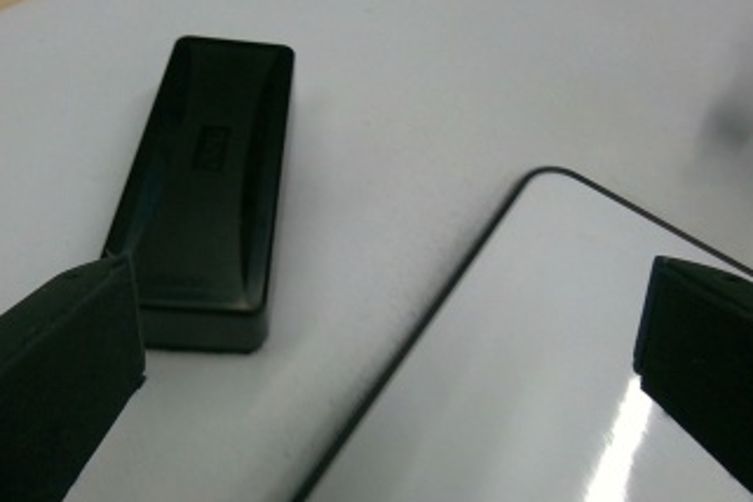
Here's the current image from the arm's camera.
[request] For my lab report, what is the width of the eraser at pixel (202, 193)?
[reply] around 0.048 metres
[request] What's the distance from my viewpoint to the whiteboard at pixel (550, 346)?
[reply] around 0.173 metres
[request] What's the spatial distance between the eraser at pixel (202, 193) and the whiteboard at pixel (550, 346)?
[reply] around 0.127 metres
